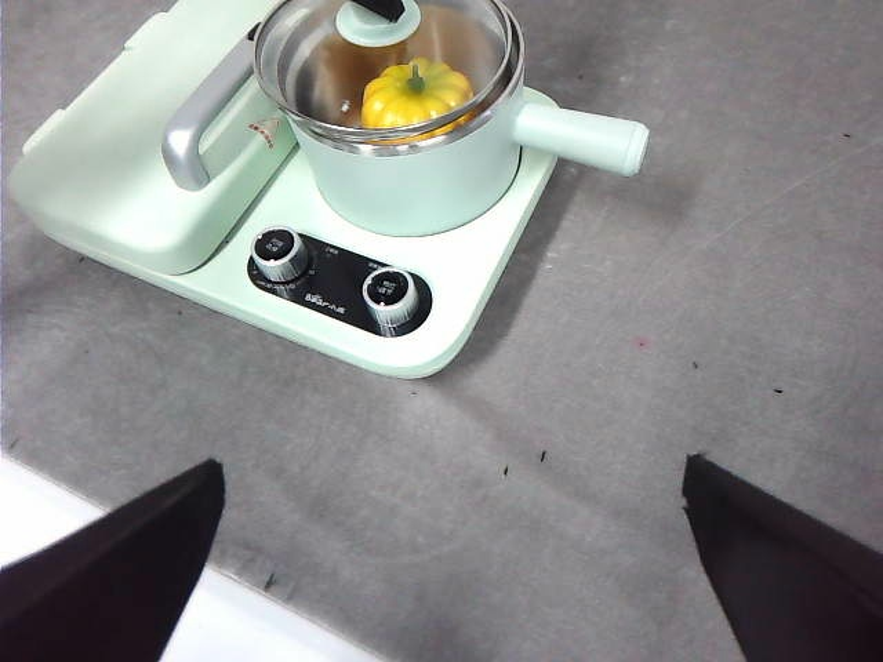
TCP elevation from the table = 0.28 meters
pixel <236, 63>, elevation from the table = 0.12 meters
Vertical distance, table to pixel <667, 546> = 0.00 meters
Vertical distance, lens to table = 0.40 meters
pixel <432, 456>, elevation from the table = 0.00 meters
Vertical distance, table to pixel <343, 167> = 0.11 meters
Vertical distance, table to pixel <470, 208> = 0.07 meters
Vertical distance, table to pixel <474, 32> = 0.12 meters
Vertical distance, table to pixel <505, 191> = 0.06 meters
